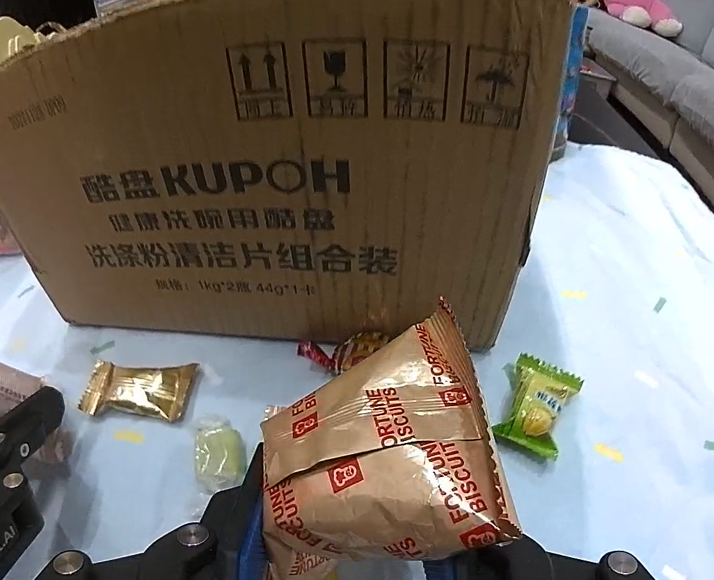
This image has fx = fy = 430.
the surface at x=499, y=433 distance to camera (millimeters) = 154
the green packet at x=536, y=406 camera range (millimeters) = 154
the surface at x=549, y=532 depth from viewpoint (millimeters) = 129
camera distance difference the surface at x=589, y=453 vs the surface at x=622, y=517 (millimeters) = 22
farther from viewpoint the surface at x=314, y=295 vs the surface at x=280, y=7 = surface at x=314, y=295
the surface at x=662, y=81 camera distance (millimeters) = 921
